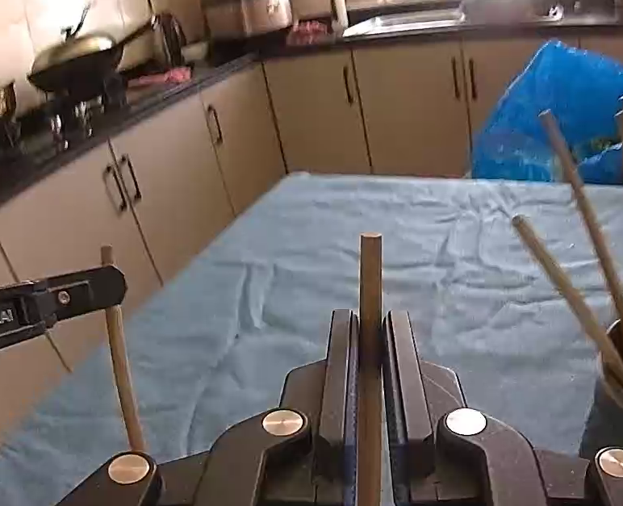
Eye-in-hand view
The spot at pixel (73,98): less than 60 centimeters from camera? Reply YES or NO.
NO
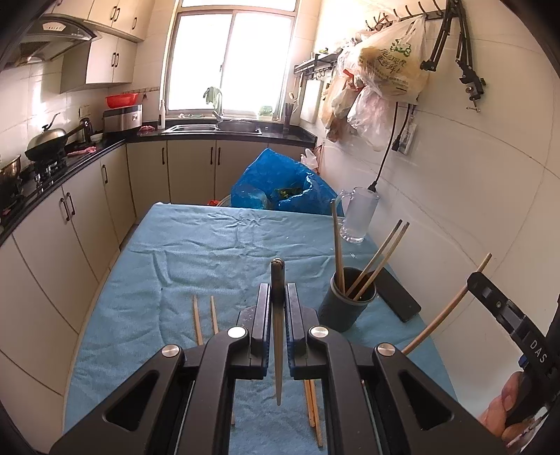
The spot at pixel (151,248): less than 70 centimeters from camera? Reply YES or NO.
YES
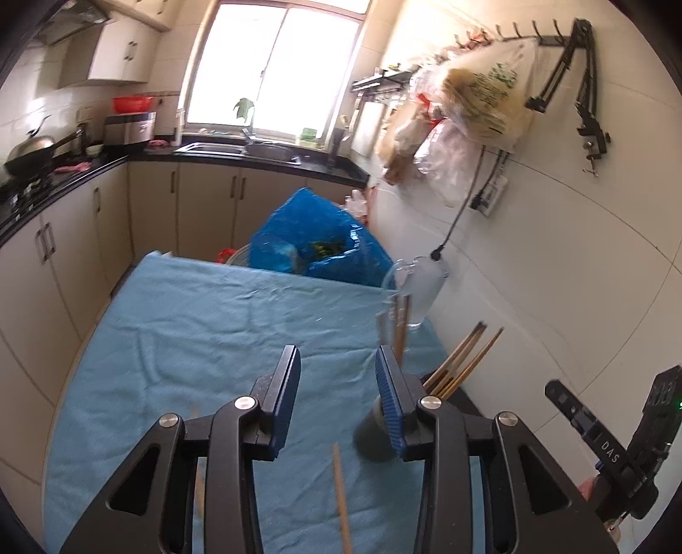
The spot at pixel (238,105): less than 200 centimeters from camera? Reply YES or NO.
YES
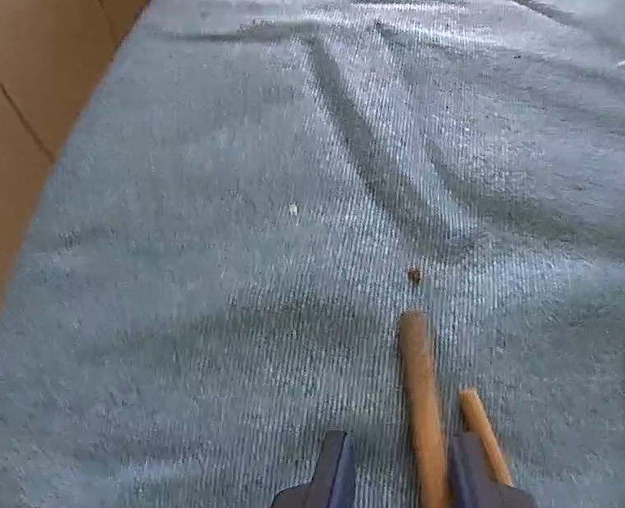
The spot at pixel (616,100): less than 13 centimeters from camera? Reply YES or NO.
NO
